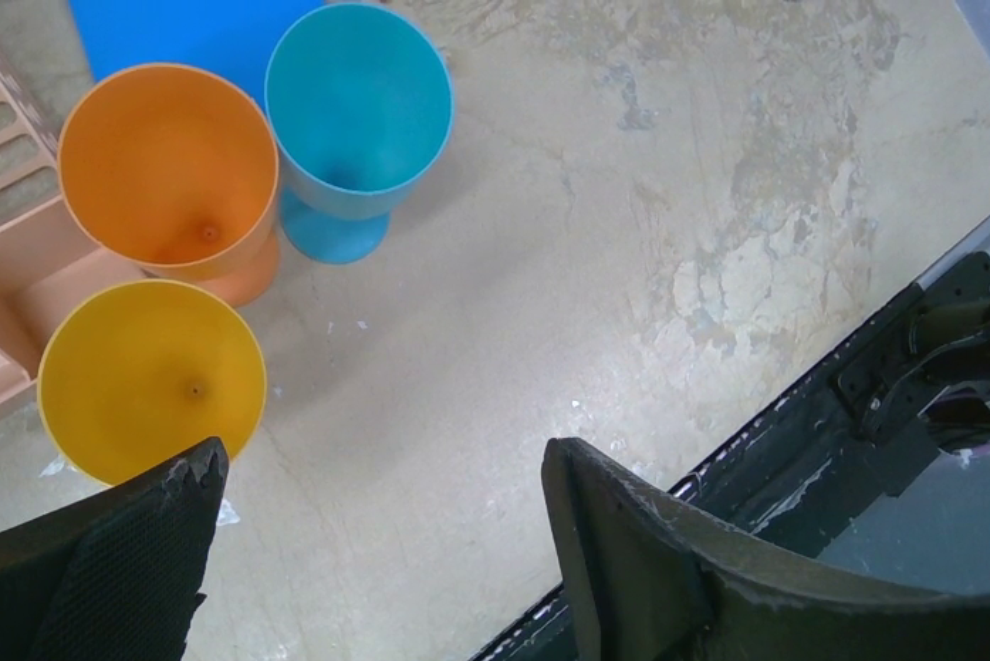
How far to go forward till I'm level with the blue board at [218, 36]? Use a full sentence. The approach-axis offset between the TCP and the blue board at [218, 36] is 0.343 meters.
